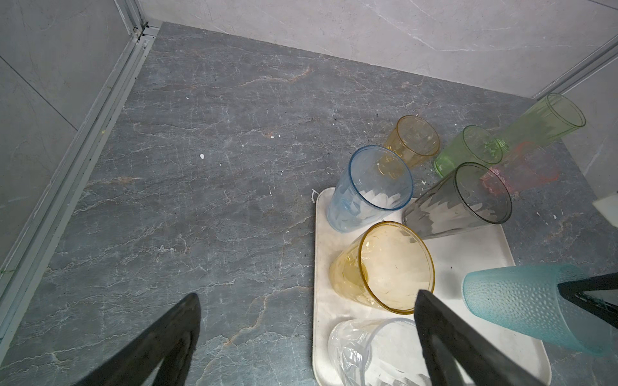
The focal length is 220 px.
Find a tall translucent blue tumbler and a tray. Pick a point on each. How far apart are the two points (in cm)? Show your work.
Tall translucent blue tumbler: at (513, 296), depth ≈ 26.1 cm
Tray: at (477, 250), depth ≈ 41.0 cm
Gap across the image ≈ 7.4 cm
Depth gap = 41.0 - 26.1 = 14.9 cm
Straight-line distance = √(gap across the image² + depth gap²) = √(7.4² + 14.9²) = 16.6 cm
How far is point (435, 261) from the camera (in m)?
0.382
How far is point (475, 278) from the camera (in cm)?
31.9
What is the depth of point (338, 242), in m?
0.360
